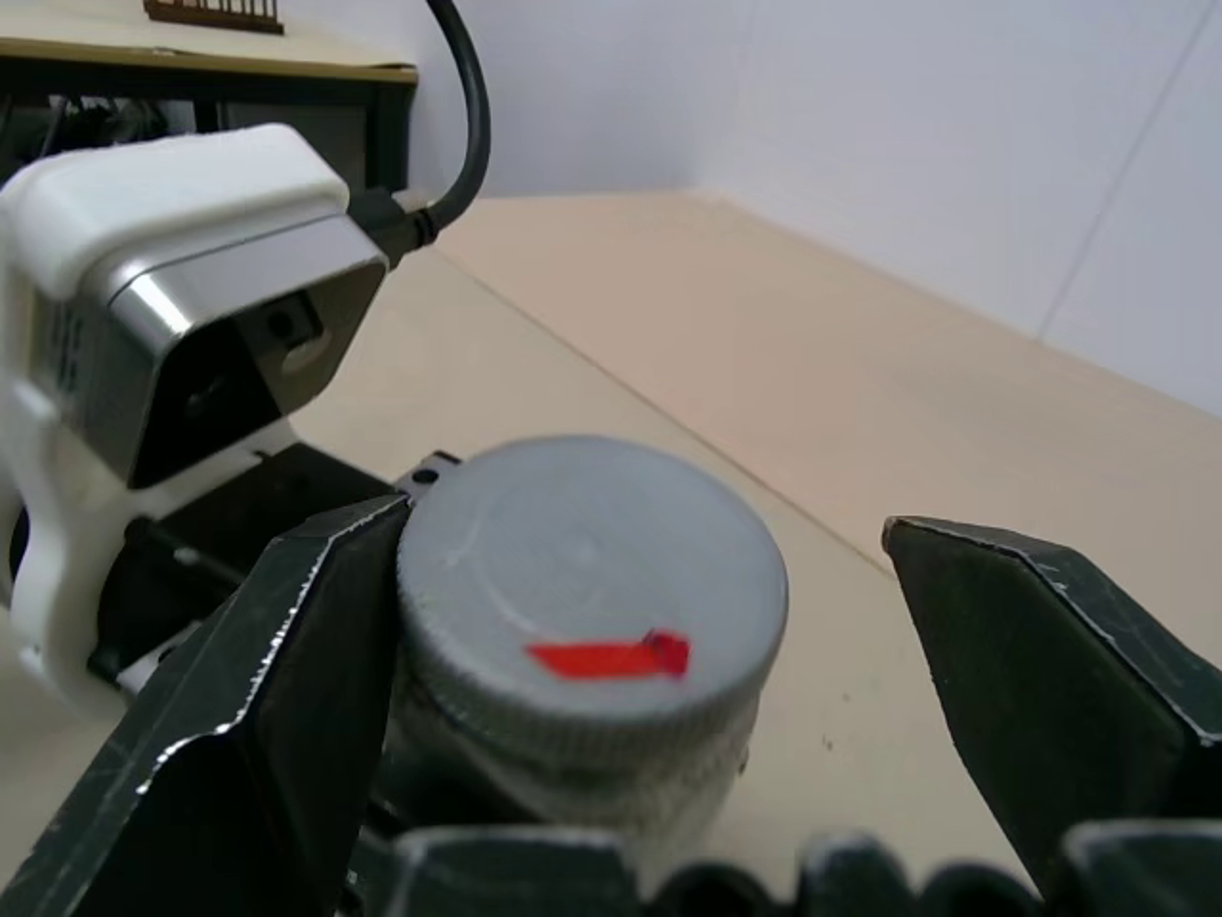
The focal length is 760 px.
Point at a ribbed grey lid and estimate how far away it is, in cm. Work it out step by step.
Position in the image: (566, 539)
Opposite edges: (401, 602), (785, 602)
Span in pixels = 785 - 401 = 384 px
True span: about 4.2 cm
Distance = focal length * true span / span in pixels = 760 * 4.2 / 384 = 8.3 cm
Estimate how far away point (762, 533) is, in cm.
9.2
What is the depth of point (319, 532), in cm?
7.8
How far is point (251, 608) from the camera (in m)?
0.07
